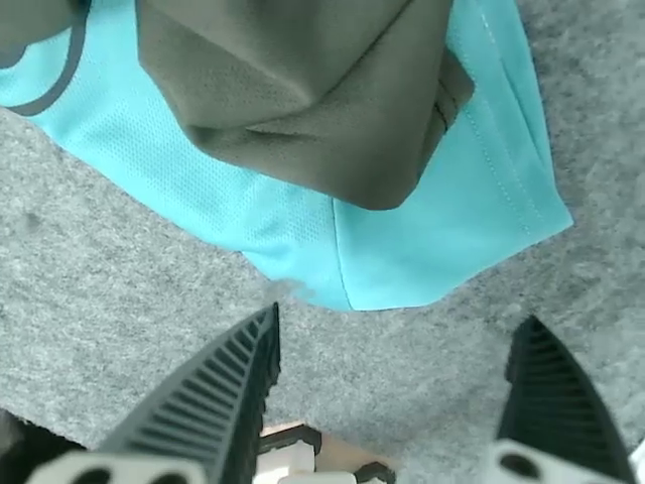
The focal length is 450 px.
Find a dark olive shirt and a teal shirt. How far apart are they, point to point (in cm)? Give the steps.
Dark olive shirt: pixel (303, 91), depth ≈ 11.4 cm
Teal shirt: pixel (454, 202), depth ≈ 18.1 cm
Gap in the image plane ≈ 6.1 cm
Depth gap = 18.1 - 11.4 = 6.7 cm
Straight-line distance = sqrt(gap in the image plane^2 + depth gap^2) = sqrt(6.1^2 + 6.7^2) = 9.1 cm
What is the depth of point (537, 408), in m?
0.09
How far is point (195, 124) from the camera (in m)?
0.13
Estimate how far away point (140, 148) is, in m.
0.16
